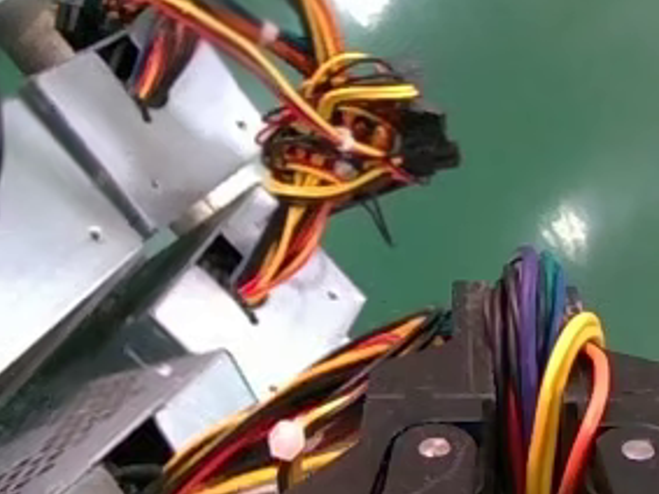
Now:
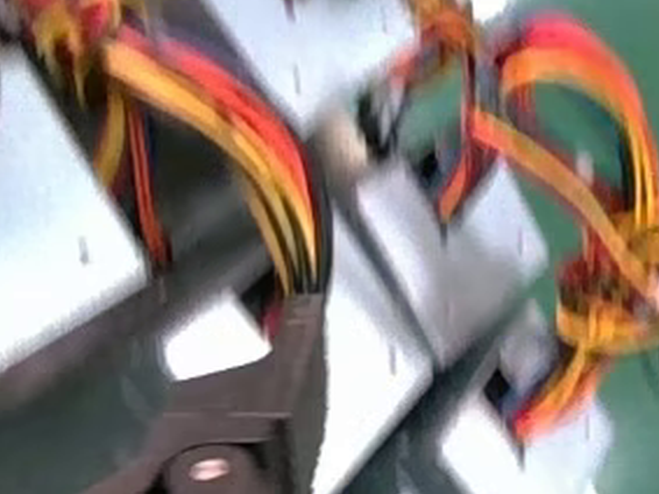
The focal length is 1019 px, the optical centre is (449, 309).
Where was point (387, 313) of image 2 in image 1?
[82, 188]
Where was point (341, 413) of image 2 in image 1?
[23, 285]
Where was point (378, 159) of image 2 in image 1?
[75, 51]
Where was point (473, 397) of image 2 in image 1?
[192, 264]
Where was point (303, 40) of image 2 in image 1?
out of view
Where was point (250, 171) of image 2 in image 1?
out of view
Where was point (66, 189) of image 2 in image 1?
out of view
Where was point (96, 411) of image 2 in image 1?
out of view
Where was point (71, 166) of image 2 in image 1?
out of view
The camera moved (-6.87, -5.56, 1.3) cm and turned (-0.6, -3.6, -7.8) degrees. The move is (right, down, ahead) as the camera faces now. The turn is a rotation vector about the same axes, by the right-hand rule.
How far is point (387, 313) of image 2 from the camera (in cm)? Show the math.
Match in image 1: (82, 188)
Lens distortion: small
Without the rotation = (82, 188) rotated by (0.6, 3.6, 7.8) degrees = (172, 136)
Disparity in x = 172 - 387 = -215 px
Pixels from centre = 172 - 449 = -277 px
Depth = (focal length * move right - pixels from centre * move ahead) / disparity = (1019 * (-6.87) - (-277) * 1.3) / (-215) = (-7000.53 - (-360.1)) / (-215) = -6640.43 / (-215) = 30.9 cm
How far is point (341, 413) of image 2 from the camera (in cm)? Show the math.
Match in image 1: (23, 285)
Lens distortion: small
Without the rotation = (23, 285) rotated by (0.6, 3.6, 7.8) degrees = (104, 223)
Disparity in x = 104 - 341 = -237 px
Pixels from centre = 104 - 449 = -345 px
Depth = (focal length * move right - pixels from centre * move ahead) / disparity = (1019 * (-6.87) - (-345) * 1.3) / (-237) = (-7000.53 - (-448.5)) / (-237) = -6552.03 / (-237) = 27.6 cm
